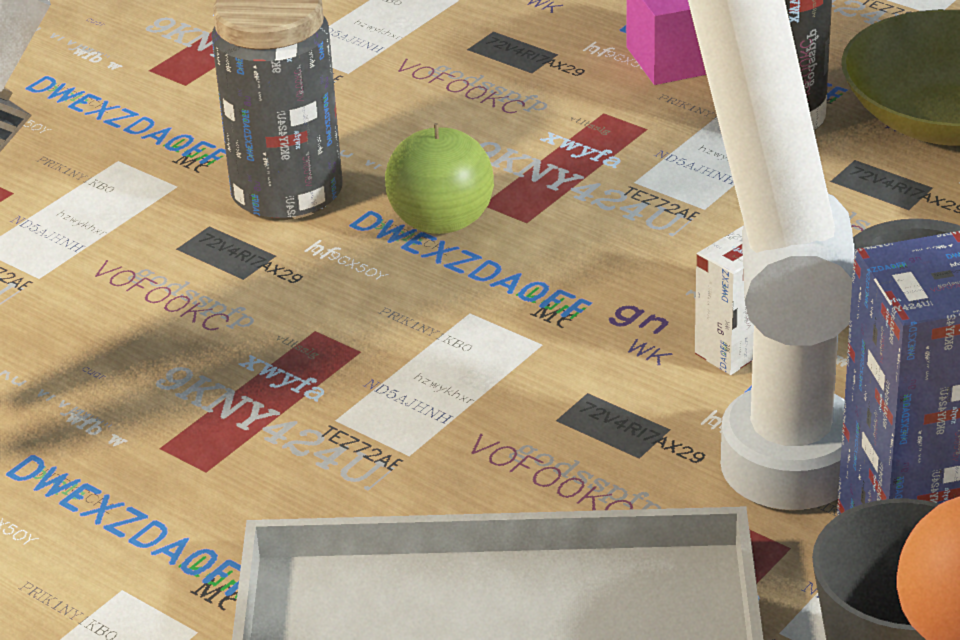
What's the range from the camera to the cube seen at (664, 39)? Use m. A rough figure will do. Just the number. 1.6
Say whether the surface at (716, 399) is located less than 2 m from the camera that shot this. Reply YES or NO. YES
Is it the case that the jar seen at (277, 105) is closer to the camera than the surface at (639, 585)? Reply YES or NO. NO
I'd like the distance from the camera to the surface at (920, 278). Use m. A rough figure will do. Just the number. 1.2
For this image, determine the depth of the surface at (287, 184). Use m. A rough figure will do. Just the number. 1.5
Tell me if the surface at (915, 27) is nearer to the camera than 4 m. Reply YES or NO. YES
